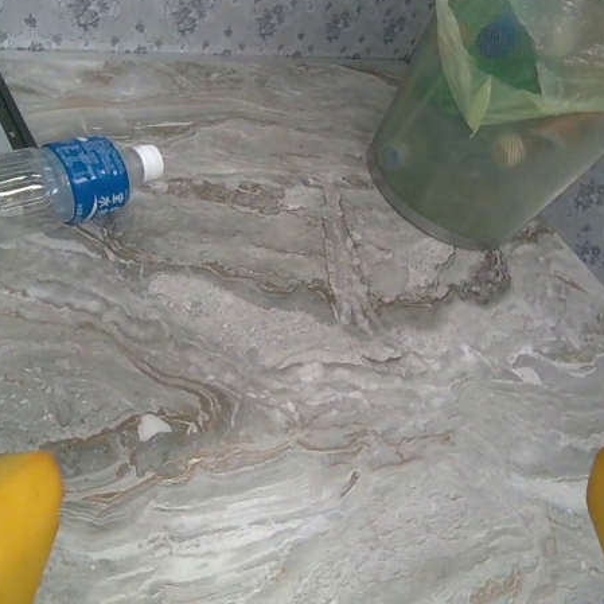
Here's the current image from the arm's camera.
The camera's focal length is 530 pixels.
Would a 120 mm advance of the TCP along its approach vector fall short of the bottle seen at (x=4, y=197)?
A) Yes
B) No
A)

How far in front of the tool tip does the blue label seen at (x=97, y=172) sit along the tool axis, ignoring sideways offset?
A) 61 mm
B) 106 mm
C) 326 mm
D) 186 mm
C)

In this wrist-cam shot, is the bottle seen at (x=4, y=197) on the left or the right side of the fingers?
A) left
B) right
A)

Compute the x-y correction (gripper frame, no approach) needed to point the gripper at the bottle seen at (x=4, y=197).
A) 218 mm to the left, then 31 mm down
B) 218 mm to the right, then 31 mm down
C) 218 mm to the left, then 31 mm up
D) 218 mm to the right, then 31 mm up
A)

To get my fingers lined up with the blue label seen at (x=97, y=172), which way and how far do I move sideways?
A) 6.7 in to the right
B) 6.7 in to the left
B)

